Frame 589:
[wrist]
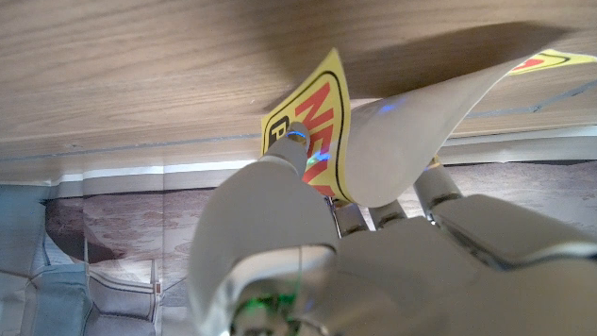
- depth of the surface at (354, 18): 10.8 cm
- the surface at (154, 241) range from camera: 48.2 cm
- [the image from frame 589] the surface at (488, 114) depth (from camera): 27.0 cm
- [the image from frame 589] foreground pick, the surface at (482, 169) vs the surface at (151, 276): The surface at (482, 169)
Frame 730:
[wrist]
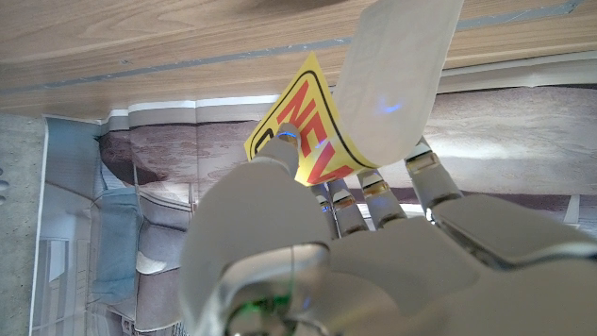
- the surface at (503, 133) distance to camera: 36.0 cm
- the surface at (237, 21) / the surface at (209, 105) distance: 32.4 cm
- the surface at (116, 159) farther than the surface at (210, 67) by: 26.0 cm
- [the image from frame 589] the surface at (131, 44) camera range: 11.8 cm
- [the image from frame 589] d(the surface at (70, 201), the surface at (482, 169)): 93.2 cm
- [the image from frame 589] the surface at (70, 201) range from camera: 54.3 cm
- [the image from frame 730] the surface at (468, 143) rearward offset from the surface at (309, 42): 6.4 cm
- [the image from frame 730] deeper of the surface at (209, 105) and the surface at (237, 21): The surface at (209, 105)
